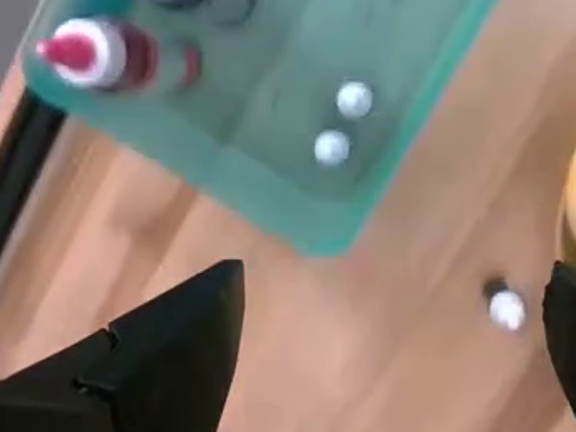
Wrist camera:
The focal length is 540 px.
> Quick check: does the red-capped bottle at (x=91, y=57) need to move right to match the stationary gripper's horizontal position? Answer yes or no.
yes
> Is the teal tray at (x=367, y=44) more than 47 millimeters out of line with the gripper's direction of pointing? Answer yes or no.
no
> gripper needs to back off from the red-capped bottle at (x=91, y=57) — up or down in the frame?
down
